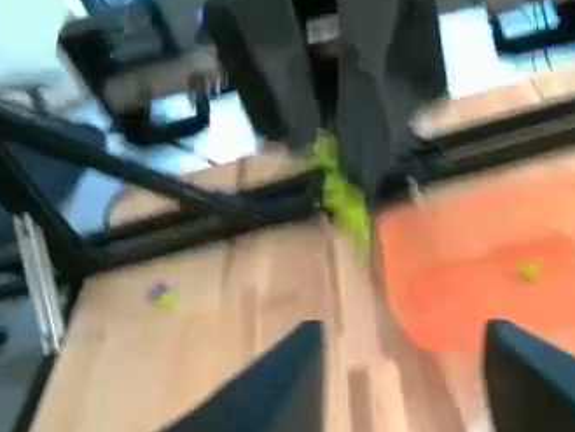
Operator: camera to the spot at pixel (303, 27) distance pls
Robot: roughly 7.8 in
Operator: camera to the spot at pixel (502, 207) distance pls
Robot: roughly 20.1 in
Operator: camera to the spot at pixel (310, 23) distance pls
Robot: roughly 7.8 in
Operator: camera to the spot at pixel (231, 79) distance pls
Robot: roughly 7.5 in
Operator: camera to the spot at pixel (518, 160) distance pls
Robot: roughly 24.1 in
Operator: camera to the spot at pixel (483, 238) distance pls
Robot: roughly 20.7 in
